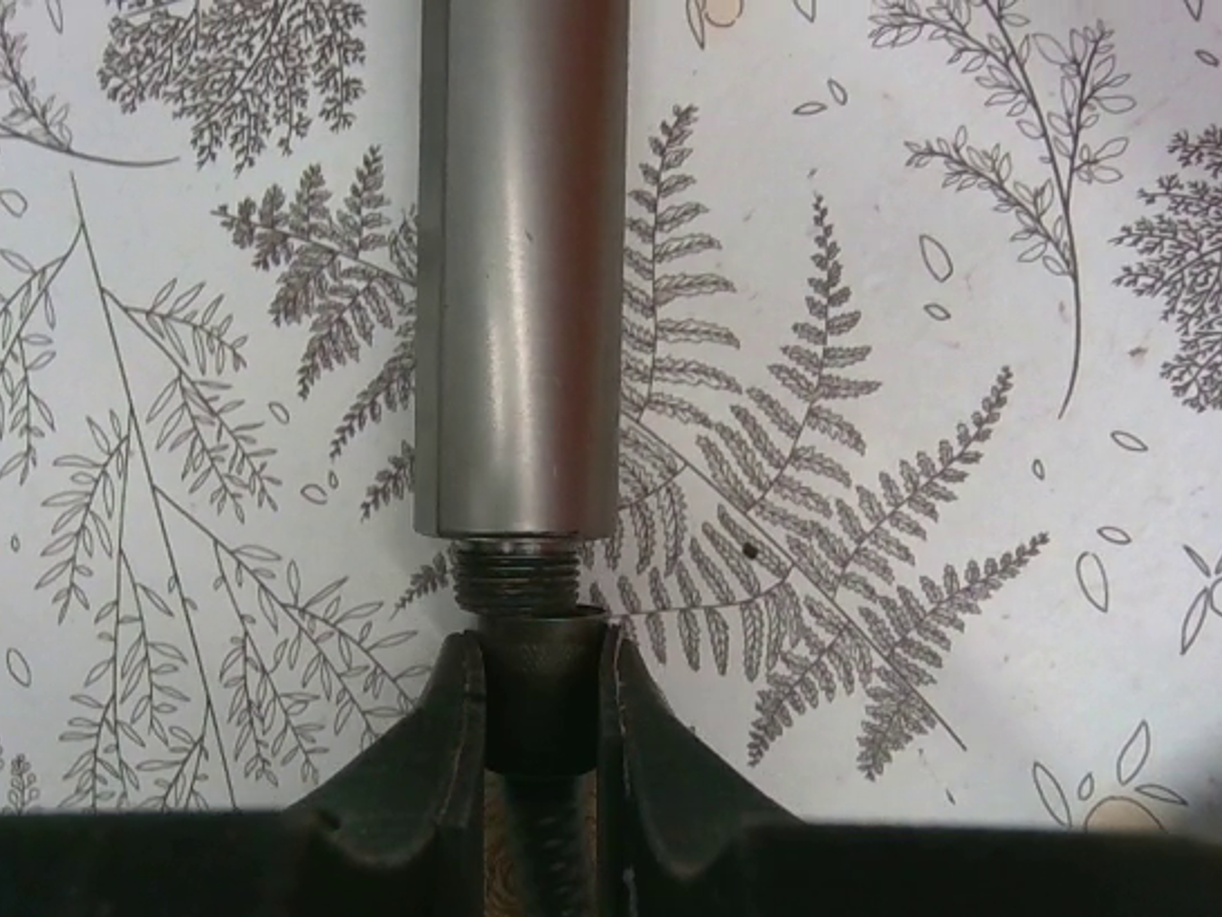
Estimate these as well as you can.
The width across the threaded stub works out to 11 millimeters.
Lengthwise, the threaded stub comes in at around 19 millimeters.
